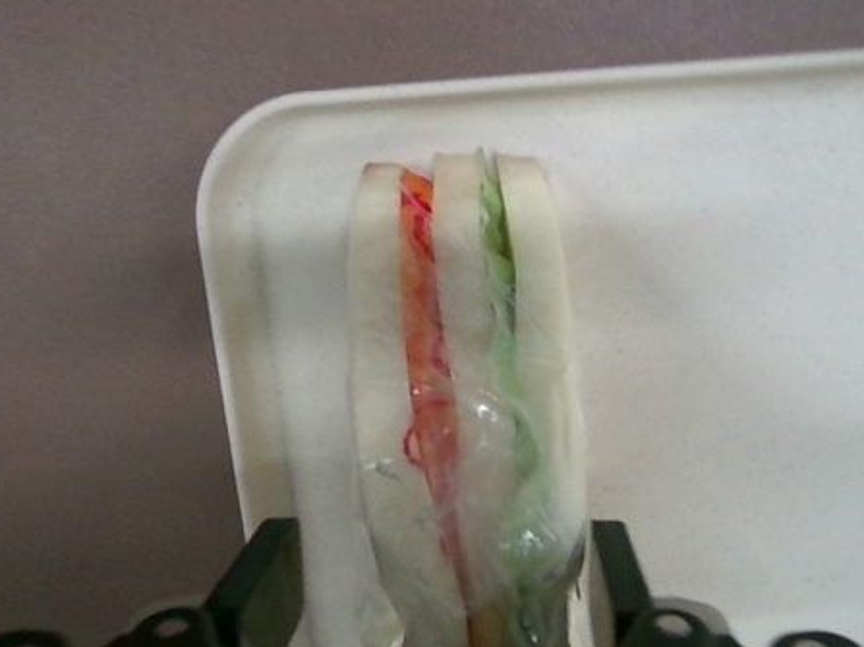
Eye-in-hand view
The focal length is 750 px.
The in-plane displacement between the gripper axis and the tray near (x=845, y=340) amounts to 103 millimetres right and 38 millimetres up.
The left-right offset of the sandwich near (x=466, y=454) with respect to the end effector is 5 millimetres right.
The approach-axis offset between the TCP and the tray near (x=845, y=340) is 41 millimetres.
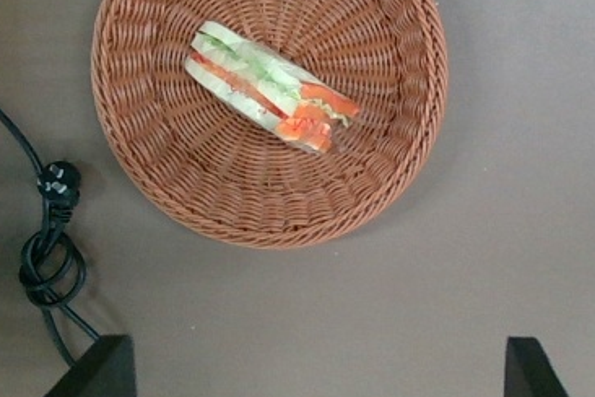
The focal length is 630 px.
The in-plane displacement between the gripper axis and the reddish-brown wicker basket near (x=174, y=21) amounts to 158 millimetres left and 92 millimetres up.
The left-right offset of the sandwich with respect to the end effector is 58 millimetres left.
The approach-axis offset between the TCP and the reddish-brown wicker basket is 408 millimetres.
